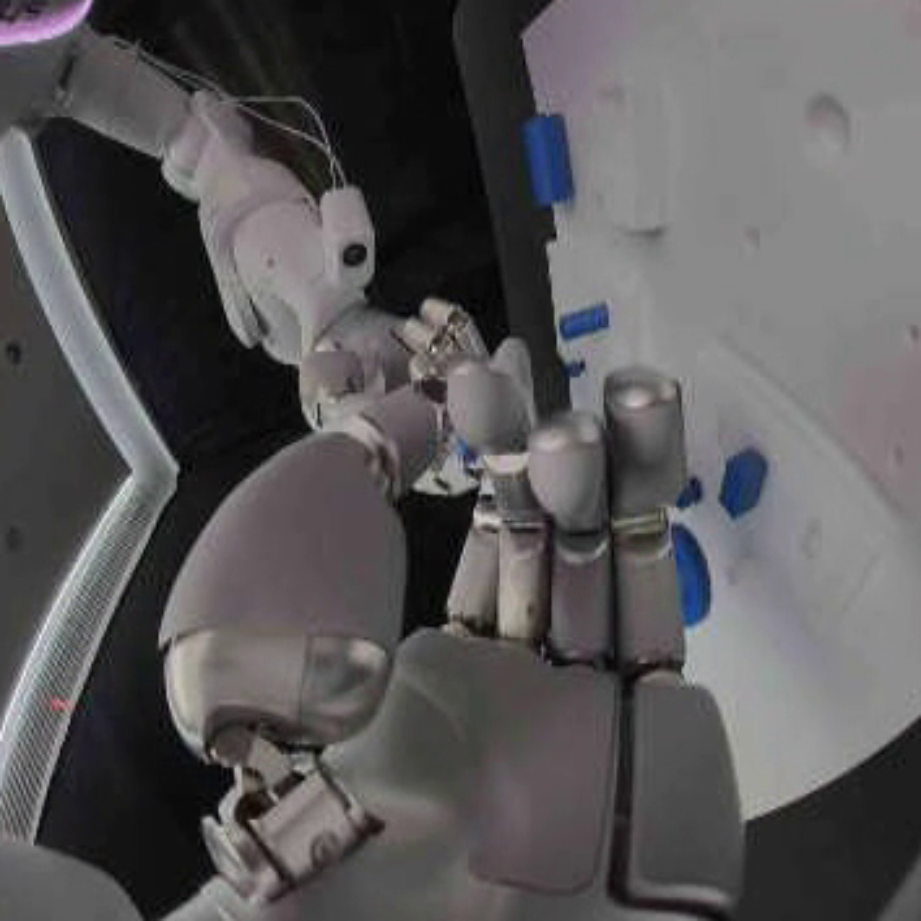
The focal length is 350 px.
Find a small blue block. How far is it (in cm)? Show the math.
Position in the image: (545, 144)
Edge pixels: (541, 115), (553, 200)
Apparent span = √((553 − 541)² + (200 − 115)²) = 86 px
Physical span ≈ 5.3 cm
Depth = focal length × physical span / apparent span = 350 × 5.3 / 86 = 21.6 cm
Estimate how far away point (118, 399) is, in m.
1.28
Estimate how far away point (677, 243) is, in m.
0.14
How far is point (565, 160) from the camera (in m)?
0.23
